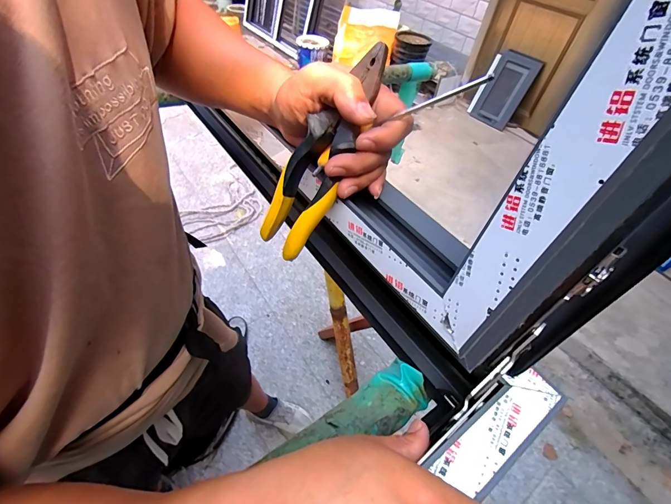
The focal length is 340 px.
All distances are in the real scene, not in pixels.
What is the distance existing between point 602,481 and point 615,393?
44.2 centimetres

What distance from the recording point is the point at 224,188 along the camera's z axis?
2.337 metres

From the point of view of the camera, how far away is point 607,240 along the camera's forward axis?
17.3 cm

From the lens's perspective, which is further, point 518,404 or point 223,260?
point 223,260

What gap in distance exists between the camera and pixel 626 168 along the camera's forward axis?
13.8 cm

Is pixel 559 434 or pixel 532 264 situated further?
pixel 559 434

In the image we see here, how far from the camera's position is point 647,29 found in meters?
0.120

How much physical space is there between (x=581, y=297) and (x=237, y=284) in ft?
5.681

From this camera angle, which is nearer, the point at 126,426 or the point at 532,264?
the point at 532,264

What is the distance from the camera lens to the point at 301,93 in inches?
11.19

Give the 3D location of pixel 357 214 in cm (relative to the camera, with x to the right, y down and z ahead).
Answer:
(2.0, -3.4, 30.2)

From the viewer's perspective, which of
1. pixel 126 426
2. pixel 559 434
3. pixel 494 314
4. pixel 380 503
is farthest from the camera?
pixel 559 434

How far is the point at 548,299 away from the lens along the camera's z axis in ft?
0.692

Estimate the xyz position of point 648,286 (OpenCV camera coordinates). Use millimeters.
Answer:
(1728, 192, 1861)

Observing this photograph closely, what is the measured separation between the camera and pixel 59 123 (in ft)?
0.639

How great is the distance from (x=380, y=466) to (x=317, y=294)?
5.275 ft

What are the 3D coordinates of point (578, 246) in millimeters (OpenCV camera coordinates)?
(124, -3, 172)

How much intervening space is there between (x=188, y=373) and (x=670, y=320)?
2.396m

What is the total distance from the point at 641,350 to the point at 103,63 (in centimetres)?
227.1

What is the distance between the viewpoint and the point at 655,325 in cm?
174.5

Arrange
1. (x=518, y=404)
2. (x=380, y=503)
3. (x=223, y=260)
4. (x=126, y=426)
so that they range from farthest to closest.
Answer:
(x=223, y=260)
(x=126, y=426)
(x=518, y=404)
(x=380, y=503)

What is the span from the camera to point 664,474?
1399 mm

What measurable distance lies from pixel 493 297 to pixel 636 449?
6.275 feet
